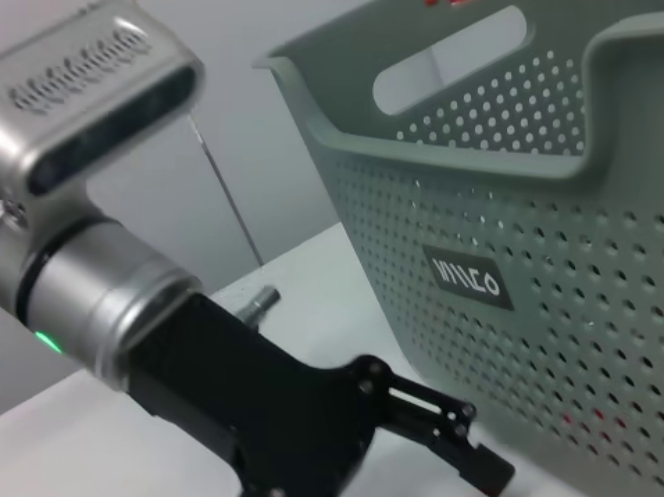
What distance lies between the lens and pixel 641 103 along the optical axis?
19.5 cm

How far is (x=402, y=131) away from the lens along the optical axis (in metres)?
0.484

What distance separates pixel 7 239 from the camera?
1.056ft

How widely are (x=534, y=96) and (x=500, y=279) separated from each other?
0.245 metres

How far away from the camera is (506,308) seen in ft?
1.003

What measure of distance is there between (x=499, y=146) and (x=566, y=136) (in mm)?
45

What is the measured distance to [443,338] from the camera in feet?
1.246

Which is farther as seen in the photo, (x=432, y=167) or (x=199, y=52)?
(x=199, y=52)

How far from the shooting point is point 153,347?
32.2 cm

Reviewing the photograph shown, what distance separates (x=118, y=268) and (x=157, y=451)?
0.229 metres

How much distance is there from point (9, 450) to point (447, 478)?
36.0 centimetres

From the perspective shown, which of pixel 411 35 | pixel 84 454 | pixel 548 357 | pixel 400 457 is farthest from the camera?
pixel 84 454

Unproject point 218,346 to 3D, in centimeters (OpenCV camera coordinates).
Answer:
(-4.3, 3.8, 32.4)

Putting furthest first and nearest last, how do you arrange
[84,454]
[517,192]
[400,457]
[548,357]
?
[84,454] → [400,457] → [548,357] → [517,192]

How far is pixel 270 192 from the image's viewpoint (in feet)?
2.688

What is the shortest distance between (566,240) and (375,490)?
19.5 cm

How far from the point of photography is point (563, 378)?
0.295m

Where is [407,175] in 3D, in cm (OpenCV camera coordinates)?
(2.9, -2.8, 32.0)

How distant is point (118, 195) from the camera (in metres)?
0.777

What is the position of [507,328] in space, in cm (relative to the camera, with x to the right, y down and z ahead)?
(6.6, 3.0, 31.3)

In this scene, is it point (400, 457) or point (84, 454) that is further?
point (84, 454)

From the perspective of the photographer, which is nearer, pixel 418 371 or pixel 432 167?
pixel 432 167

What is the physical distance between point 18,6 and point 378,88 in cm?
32.1
